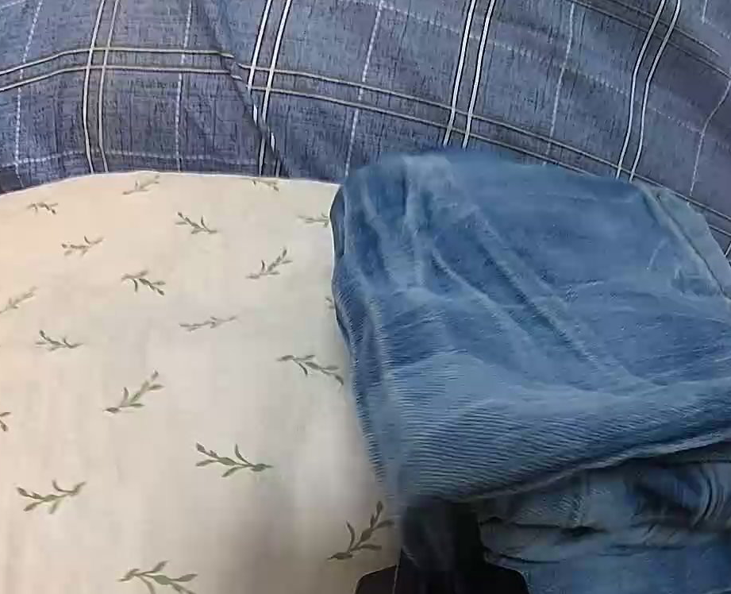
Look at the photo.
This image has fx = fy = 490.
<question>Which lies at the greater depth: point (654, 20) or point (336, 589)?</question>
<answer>point (654, 20)</answer>
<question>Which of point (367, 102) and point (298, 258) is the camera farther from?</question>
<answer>point (367, 102)</answer>
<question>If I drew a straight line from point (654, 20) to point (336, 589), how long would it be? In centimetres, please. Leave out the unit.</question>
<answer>46.9</answer>
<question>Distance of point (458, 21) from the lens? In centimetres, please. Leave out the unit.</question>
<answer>34.8</answer>
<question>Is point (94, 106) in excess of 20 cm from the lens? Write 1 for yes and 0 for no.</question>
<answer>1</answer>
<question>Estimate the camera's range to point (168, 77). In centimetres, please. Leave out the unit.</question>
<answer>33.8</answer>
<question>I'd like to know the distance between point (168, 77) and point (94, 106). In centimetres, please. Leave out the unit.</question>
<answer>6.6</answer>
